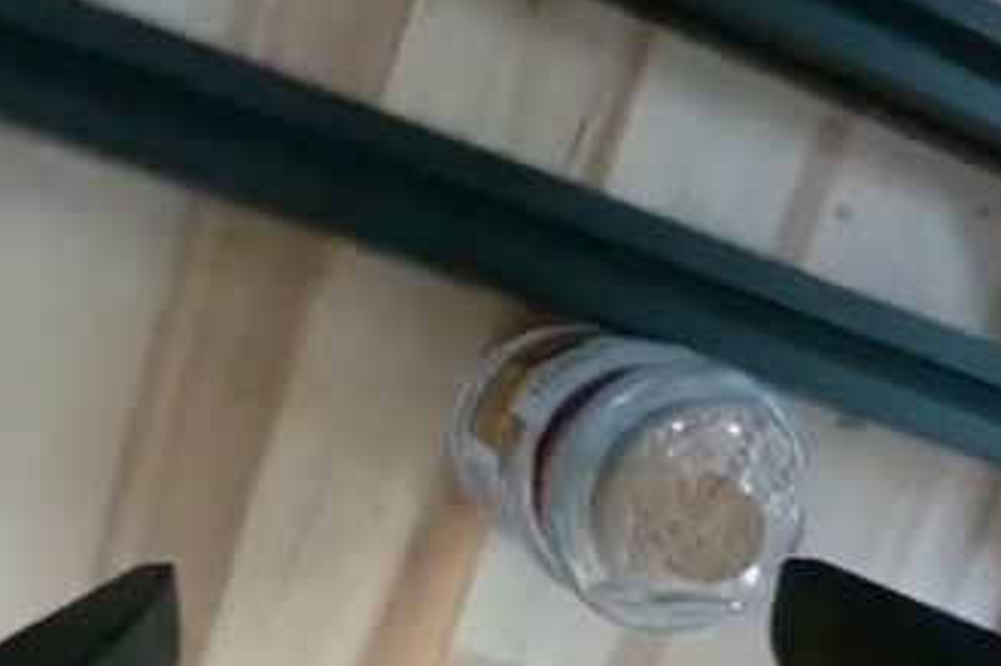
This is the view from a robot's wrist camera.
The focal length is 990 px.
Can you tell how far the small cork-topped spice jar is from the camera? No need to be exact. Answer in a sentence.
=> The distance between the lens and the small cork-topped spice jar is 130mm.
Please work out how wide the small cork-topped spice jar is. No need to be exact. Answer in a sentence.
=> The real width of the small cork-topped spice jar is roughly 37mm.
